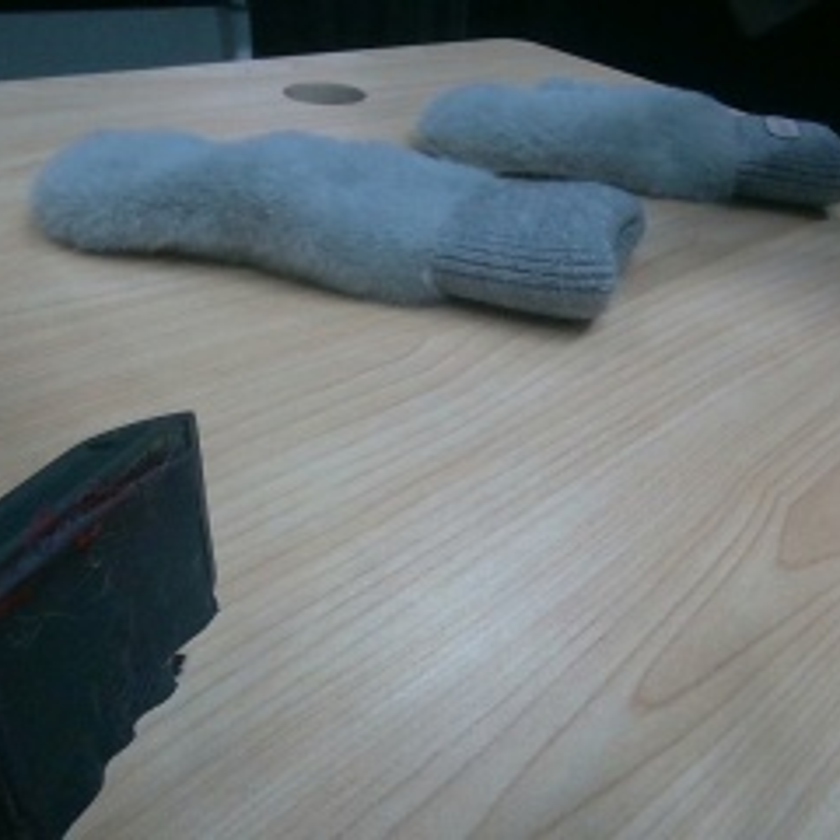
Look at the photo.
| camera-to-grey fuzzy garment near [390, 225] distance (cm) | 27 |
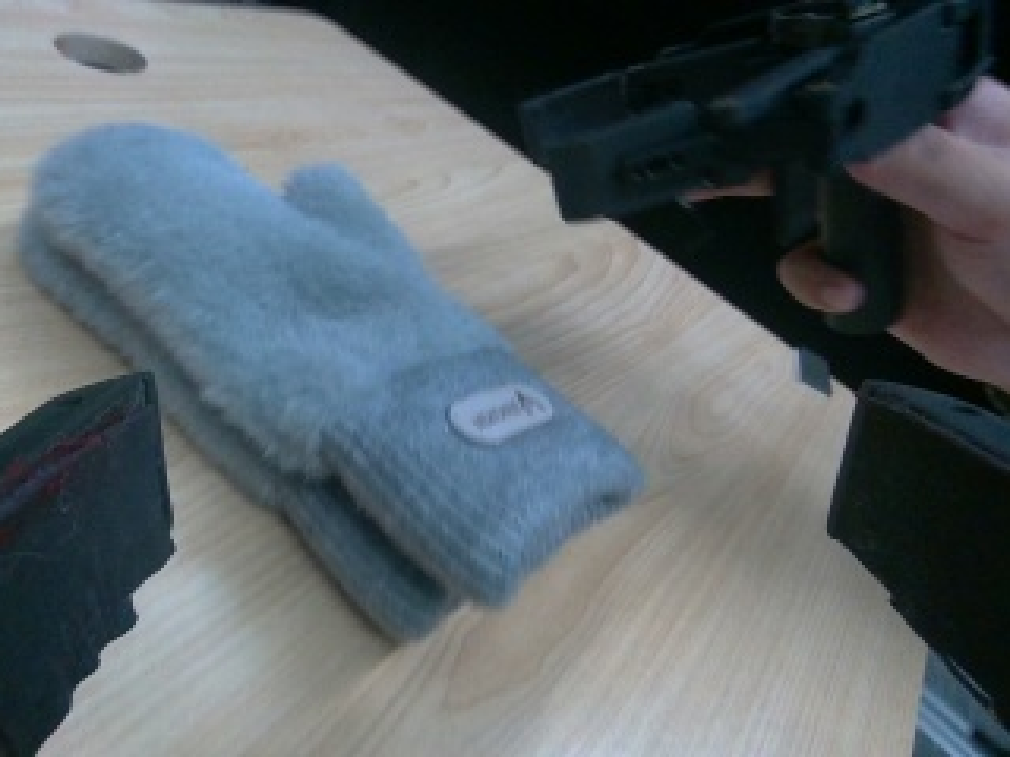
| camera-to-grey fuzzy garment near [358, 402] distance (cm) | 20 |
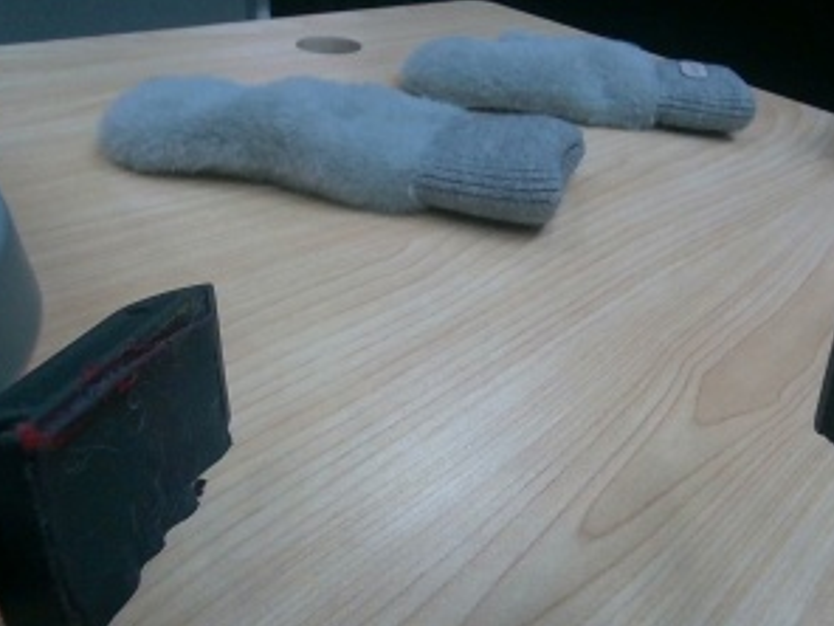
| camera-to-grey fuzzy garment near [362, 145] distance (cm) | 27 |
